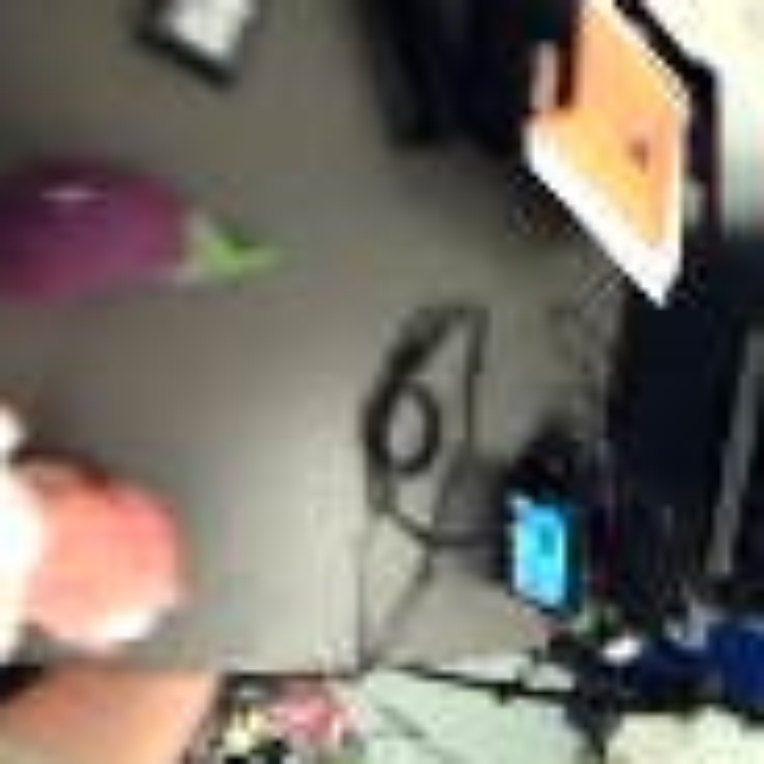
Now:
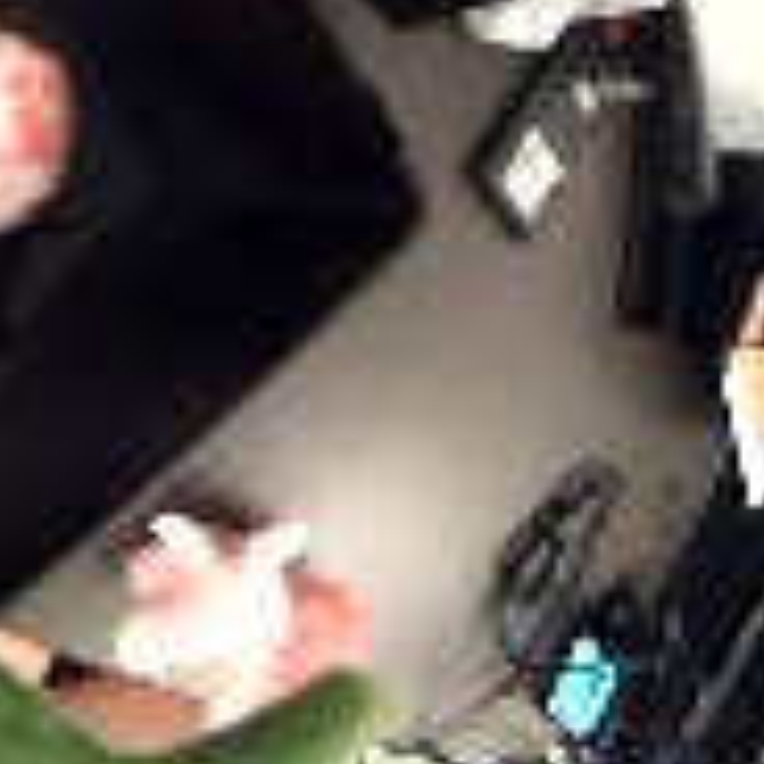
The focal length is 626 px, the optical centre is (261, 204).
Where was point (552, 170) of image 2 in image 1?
[235, 5]
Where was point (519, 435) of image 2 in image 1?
[321, 293]
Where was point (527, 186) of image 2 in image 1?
[206, 27]
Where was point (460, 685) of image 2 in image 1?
[377, 583]
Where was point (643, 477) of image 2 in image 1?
[511, 306]
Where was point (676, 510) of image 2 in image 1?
[570, 332]
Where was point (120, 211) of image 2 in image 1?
out of view
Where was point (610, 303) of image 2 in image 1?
[378, 129]
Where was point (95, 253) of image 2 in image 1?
out of view
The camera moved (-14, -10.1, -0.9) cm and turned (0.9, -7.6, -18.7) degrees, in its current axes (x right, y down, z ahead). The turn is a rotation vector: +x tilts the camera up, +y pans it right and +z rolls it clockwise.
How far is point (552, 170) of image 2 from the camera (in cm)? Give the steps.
Match in image 1: (235, 5)
Lens distortion: too large to triangulate
Depth ≈ 45.9 cm
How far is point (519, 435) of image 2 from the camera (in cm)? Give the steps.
Match in image 1: (321, 293)
Lens distortion: too large to triangulate
Depth ≈ 50.3 cm
